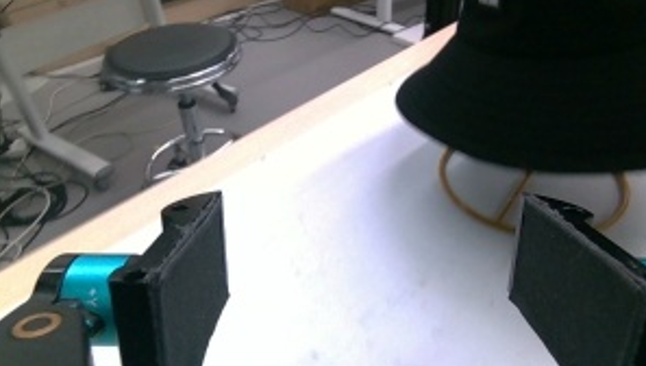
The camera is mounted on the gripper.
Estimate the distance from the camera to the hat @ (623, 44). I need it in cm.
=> 31.1cm
